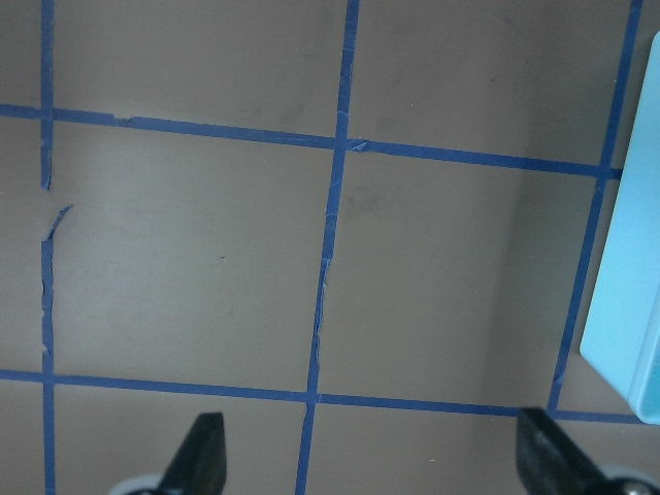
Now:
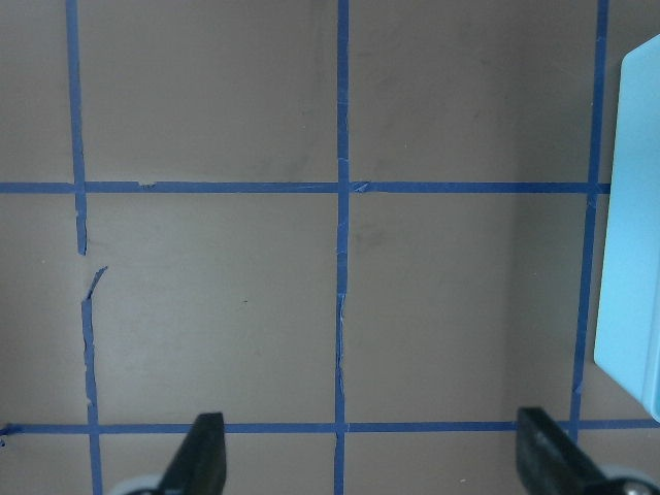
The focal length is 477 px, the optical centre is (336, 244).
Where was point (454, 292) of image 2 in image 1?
[445, 268]
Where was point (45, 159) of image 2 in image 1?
[10, 77]
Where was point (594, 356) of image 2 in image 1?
[580, 347]
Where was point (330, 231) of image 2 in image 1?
[321, 190]
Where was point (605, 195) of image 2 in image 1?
[615, 181]
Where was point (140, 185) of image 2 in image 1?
[116, 118]
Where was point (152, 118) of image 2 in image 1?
[133, 43]
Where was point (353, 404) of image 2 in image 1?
[327, 375]
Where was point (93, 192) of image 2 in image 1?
[61, 120]
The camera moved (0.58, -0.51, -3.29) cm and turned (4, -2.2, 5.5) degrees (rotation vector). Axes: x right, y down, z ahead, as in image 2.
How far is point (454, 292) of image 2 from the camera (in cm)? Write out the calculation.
In image 1: (445, 268)
Lens distortion: small
With the camera's turn undone = (445, 268) rotated by (-4, 2.2, -5.5) degrees = (469, 290)
Disparity in x = 469 − 454 = 15 px
Pixels from centre = 469 − 336 = 133 px
Depth = (focal length × move right − pixels from centre × move ahead) / disparity = (477 × 0.58 − 133 × (-3.29)) / 15 = (276.66 − (-437.57)) / 15 = 714.23 / 15 = 47.6 cm
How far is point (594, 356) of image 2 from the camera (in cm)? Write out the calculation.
In image 1: (580, 347)
Lens distortion: small
With the camera's turn undone = (580, 347) rotated by (-4, 2.2, -5.5) degrees = (619, 359)
Disparity in x = 619 − 594 = 25 px
Pixels from centre = 619 − 336 = 283 px
Depth = (focal length × move right − pixels from centre × move ahead) / disparity = (477 × 0.58 − 283 × (-3.29)) / 25 = (276.66 − (-931.07)) / 25 = 1207.73 / 25 = 48.3 cm
